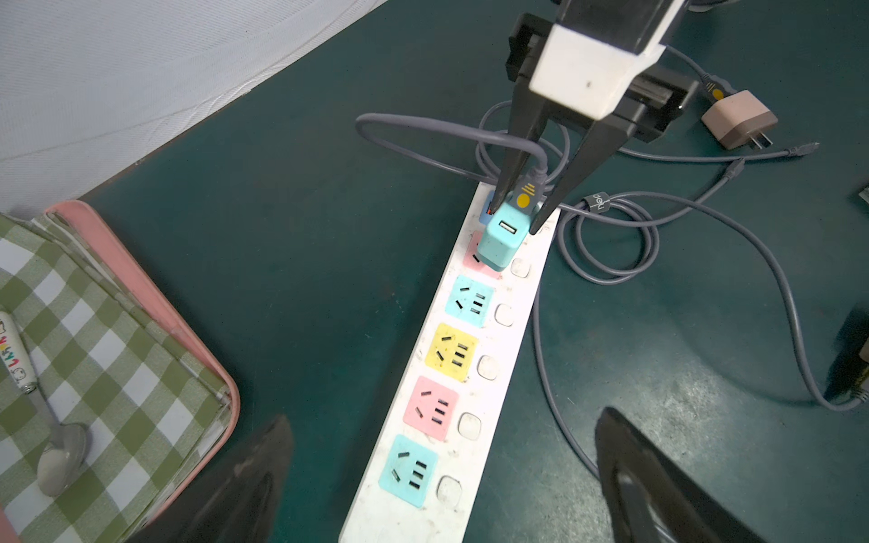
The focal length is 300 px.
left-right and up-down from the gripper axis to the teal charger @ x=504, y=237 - 5.1 centimeters right, then 0.9 centimeters up.
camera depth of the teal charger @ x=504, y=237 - 20.6 centimeters.
